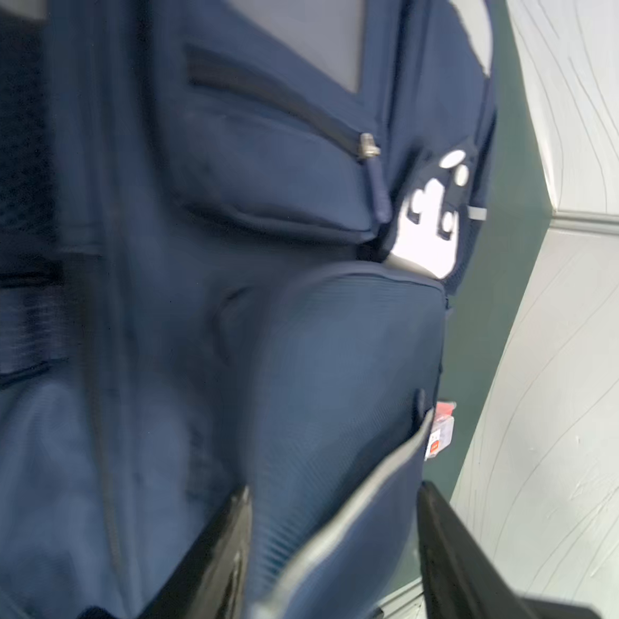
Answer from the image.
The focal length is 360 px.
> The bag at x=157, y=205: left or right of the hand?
Left
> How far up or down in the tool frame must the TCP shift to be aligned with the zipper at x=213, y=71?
Up by 10.0 centimetres
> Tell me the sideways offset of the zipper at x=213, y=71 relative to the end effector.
Left by 3.4 centimetres
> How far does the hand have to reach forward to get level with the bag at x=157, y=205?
4.9 centimetres
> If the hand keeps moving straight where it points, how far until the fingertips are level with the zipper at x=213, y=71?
6.4 centimetres
